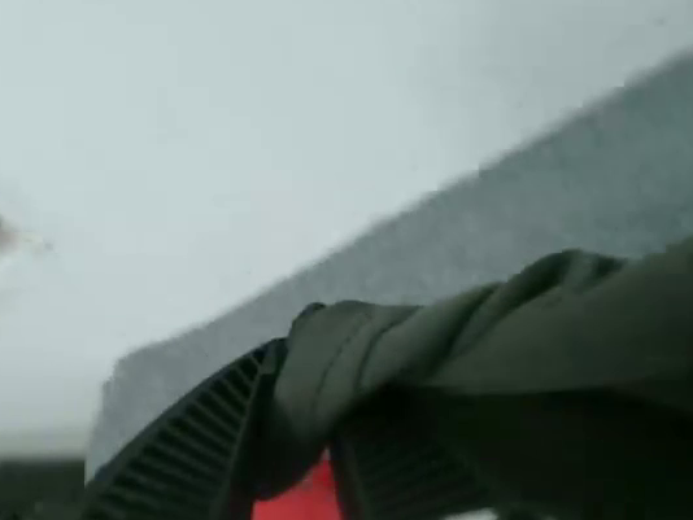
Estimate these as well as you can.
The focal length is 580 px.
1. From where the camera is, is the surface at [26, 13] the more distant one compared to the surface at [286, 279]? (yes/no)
No.
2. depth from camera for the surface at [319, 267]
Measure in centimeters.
About 58.6 cm.
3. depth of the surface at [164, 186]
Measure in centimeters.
About 47.2 cm.
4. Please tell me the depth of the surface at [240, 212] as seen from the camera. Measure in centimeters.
About 51.1 cm.
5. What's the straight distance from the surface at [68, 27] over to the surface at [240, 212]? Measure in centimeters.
About 19.7 cm.
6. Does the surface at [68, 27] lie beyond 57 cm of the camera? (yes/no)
No.
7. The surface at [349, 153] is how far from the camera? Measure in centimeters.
About 49.5 cm.
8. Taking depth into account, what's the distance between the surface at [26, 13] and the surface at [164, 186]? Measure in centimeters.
About 15.6 cm.
